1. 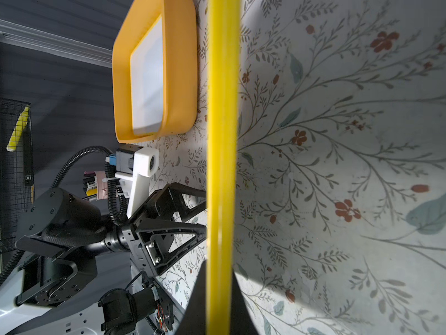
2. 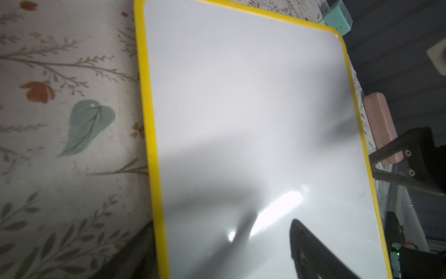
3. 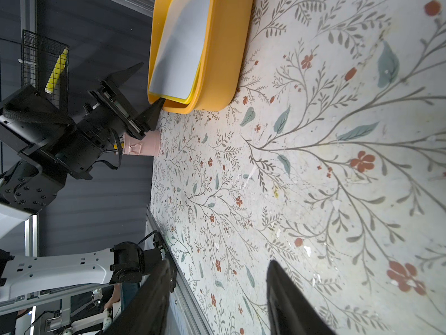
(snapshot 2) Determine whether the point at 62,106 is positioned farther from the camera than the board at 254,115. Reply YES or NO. NO
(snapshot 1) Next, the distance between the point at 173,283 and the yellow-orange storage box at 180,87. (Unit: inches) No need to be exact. Approx. 16 inches
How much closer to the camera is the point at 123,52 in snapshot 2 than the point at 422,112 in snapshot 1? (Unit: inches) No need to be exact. 1 inch
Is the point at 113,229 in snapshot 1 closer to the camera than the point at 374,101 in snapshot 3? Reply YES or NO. NO
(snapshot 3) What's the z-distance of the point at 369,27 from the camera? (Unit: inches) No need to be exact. Approx. 6 inches
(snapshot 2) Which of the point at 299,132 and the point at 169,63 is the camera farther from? The point at 299,132
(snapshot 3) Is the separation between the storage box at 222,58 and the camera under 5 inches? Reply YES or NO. NO
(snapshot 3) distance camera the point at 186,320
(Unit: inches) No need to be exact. Approx. 17 inches
